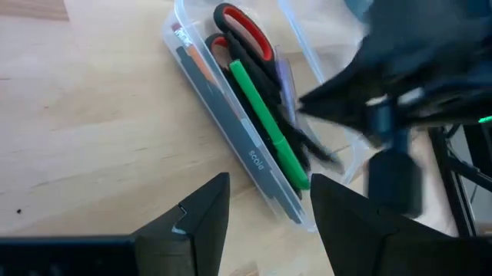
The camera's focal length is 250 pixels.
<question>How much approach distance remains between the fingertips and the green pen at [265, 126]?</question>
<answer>The green pen at [265, 126]: 9.5cm.</answer>
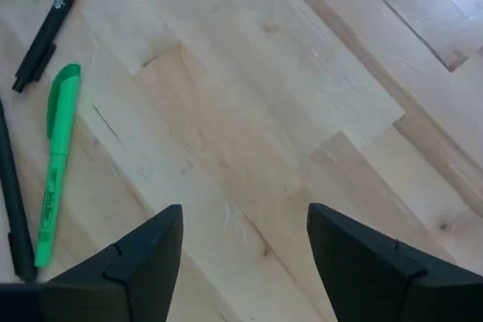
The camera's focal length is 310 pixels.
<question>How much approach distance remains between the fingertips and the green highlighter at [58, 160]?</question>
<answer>The green highlighter at [58, 160]: 10.1cm.</answer>
